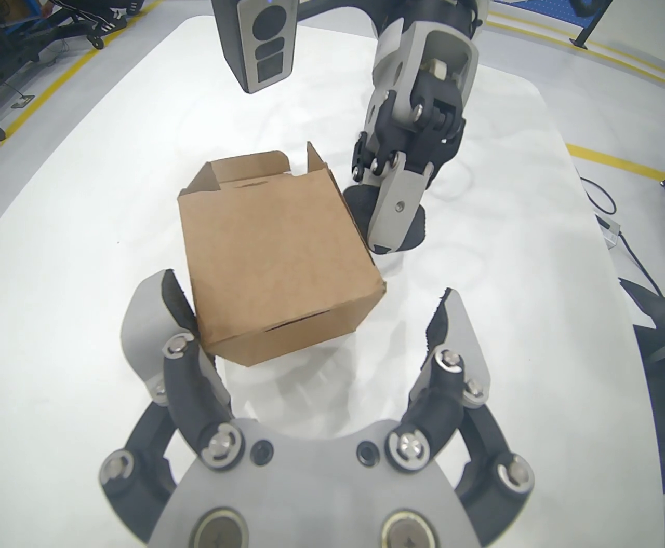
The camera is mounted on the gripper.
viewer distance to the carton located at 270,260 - 11.0 centimeters
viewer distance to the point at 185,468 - 13.9 centimeters
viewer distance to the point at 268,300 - 10.2 centimeters
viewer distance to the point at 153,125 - 26.4 centimeters
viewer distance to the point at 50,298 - 17.7 centimeters
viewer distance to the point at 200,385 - 7.1 centimeters
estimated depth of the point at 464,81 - 11.8 centimeters
